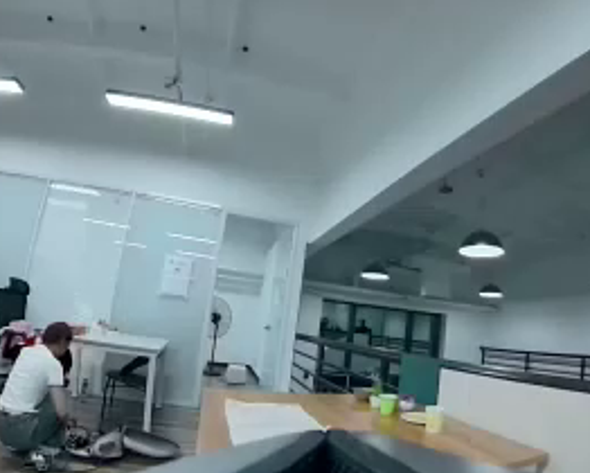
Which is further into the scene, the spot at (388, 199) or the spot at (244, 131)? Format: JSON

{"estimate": "spot at (244, 131)"}

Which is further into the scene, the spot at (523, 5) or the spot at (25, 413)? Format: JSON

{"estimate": "spot at (25, 413)"}

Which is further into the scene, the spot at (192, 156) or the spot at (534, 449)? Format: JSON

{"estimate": "spot at (192, 156)"}

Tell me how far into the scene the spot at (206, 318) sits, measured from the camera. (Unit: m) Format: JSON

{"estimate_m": 3.87}

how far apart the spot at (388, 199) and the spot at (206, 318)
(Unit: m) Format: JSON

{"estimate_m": 2.51}

